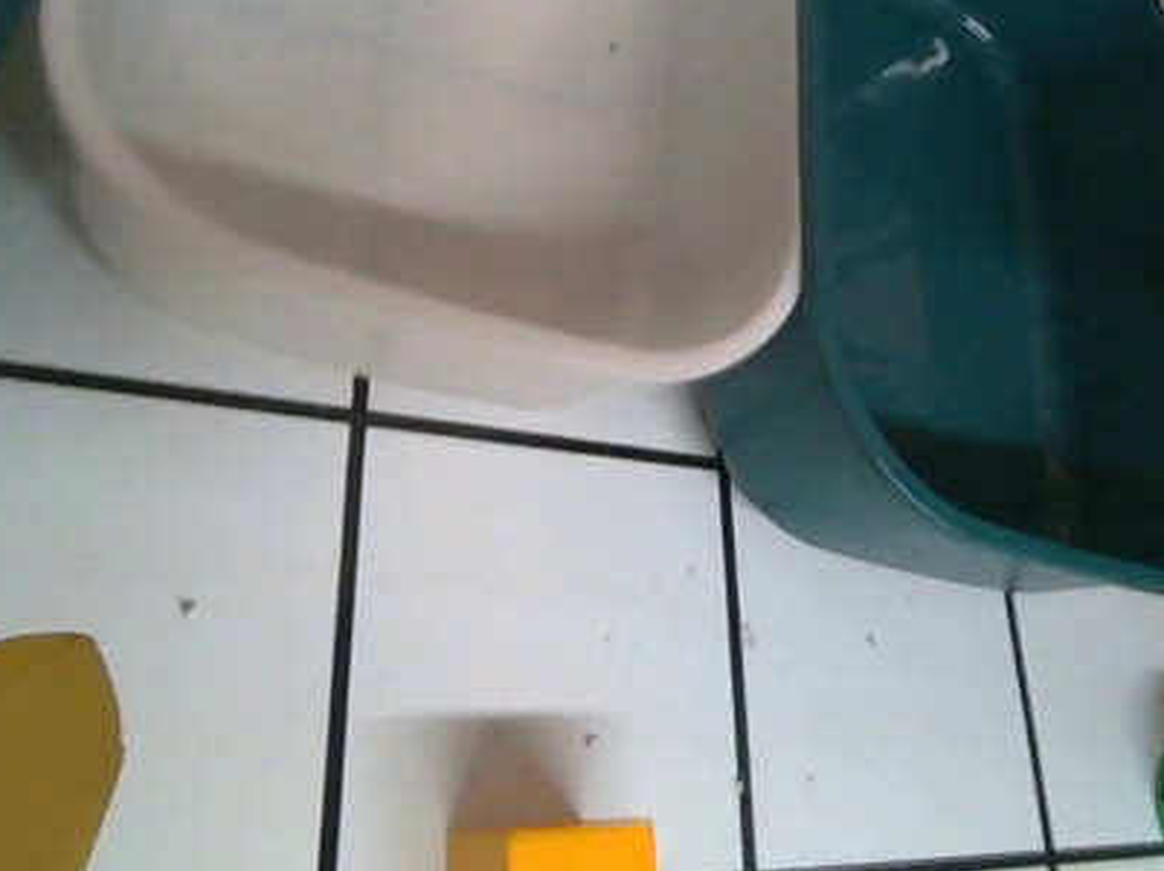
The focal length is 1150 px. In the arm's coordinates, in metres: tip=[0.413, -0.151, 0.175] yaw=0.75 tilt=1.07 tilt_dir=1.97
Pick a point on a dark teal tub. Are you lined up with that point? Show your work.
Dark teal tub: pixel (999, 393)
Going straight down, the gripper lands at: (210, 817)
Error right in the picture ≈ 0.220 m
Error up in the picture ≈ 0.131 m
Picture right, in the arm's axes = (cos(yaw), sin(yaw)) = (cos(0.75), sin(0.75)) = (0.732, 0.682)
Picture up, in the arm's axes = (-sin(yaw), cos(yaw)) = (-0.682, 0.732)
Move = error right · picture right + error up · picture up = 0.220 · (0.732, 0.682) + 0.131 · (-0.682, 0.732) = (0.072, 0.246) m
New position = tip + move = (0.413, -0.151) + (0.072, 0.246) = (0.485, 0.095) m
Length of the move = √(0.072² + 0.246²) = 0.256 m
Lined up (within 0.02 m)? 0.256 ≥ 0.02, so no
